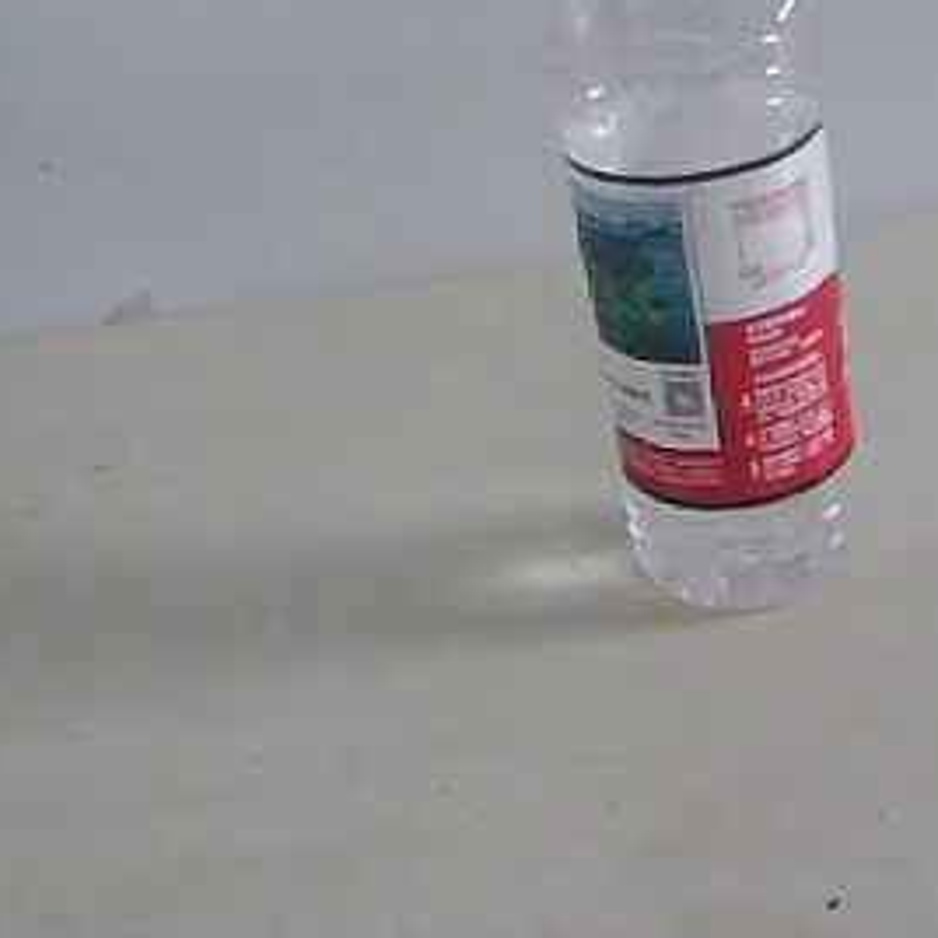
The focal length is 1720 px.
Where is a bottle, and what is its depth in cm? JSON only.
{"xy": [680, 96], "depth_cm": 39.2}
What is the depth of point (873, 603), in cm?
46.0
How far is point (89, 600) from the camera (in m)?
0.516
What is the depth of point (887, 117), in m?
0.636
